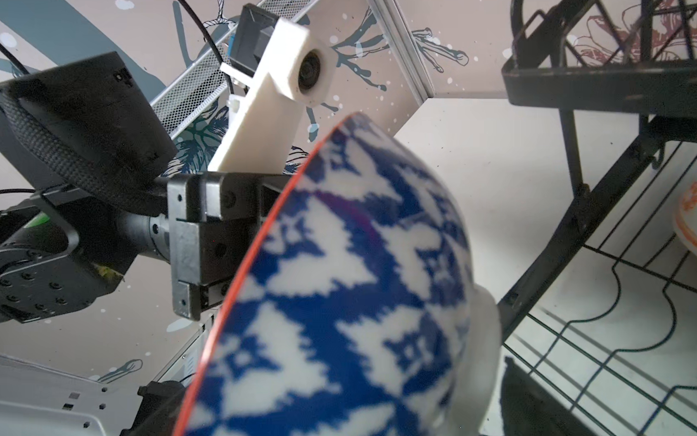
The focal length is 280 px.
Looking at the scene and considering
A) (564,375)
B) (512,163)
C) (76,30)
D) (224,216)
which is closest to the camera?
(224,216)

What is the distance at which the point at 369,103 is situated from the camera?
0.712 metres

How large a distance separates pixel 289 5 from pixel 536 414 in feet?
2.091

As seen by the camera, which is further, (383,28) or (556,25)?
(383,28)

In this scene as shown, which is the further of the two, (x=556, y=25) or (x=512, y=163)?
(x=512, y=163)

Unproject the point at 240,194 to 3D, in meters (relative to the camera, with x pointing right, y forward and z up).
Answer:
(-0.050, 0.133, 0.010)

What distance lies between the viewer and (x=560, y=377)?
0.792 ft

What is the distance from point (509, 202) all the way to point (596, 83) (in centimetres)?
31.2

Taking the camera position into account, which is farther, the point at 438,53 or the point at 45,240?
the point at 438,53

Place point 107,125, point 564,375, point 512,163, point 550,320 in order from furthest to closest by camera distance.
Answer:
point 512,163, point 550,320, point 564,375, point 107,125

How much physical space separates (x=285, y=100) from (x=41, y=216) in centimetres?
15.8

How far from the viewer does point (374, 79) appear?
0.698 m

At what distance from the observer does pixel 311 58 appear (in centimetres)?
14.5

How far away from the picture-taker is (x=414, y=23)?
625 mm

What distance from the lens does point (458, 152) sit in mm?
516

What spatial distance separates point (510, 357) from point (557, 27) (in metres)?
0.269

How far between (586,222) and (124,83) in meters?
0.375

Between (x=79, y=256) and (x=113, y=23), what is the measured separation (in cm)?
49.9

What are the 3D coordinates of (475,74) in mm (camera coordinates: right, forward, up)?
(279, 592, 292)

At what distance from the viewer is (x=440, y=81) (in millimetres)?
685

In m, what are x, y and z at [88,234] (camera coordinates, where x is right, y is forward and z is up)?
(-0.161, 0.182, -0.010)

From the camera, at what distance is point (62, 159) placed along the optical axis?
14.8cm

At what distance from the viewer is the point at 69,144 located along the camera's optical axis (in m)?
0.148
